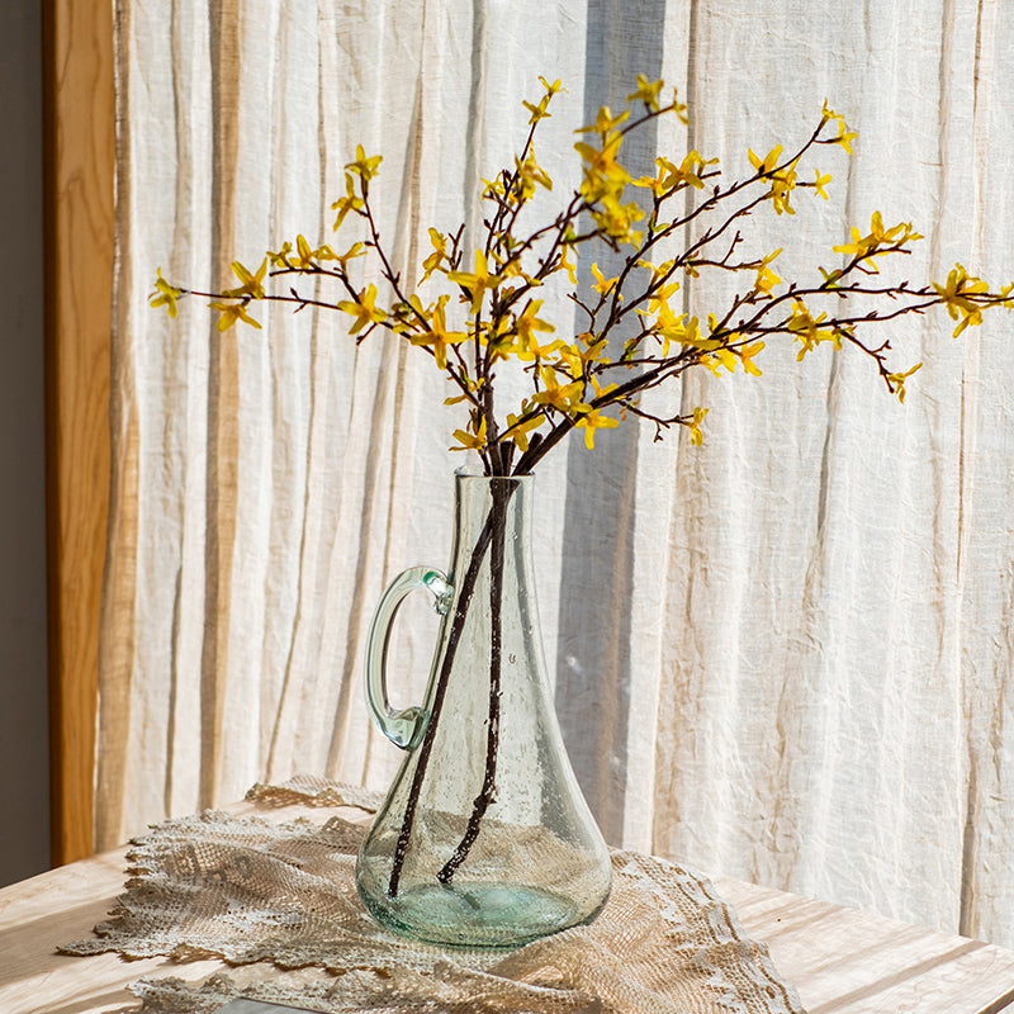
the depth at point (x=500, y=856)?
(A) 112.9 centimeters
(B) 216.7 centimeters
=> (A)
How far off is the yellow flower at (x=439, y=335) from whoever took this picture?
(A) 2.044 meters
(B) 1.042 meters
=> (B)
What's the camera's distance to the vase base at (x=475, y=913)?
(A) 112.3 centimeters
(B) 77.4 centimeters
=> (A)
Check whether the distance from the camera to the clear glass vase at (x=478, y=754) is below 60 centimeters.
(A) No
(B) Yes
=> (A)
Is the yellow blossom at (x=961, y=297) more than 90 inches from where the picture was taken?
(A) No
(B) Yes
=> (A)
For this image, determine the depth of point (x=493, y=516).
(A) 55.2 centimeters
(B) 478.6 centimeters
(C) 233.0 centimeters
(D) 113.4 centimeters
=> (D)
